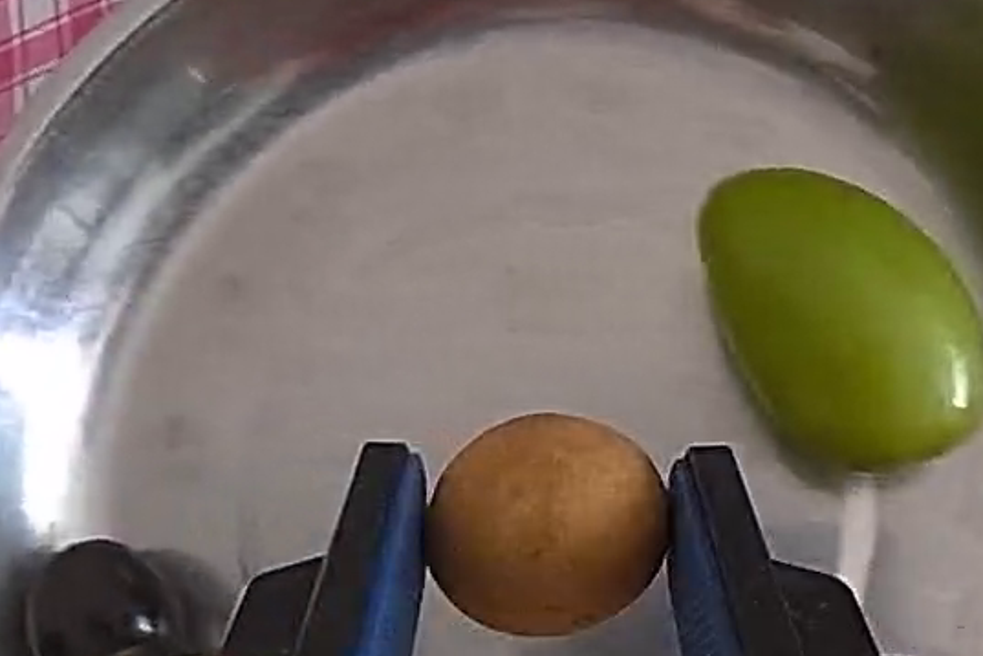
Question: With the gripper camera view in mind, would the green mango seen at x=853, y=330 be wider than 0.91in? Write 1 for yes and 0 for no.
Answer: 1

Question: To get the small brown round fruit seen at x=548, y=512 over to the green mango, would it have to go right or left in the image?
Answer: right

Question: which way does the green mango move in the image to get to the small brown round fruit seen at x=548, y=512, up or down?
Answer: down

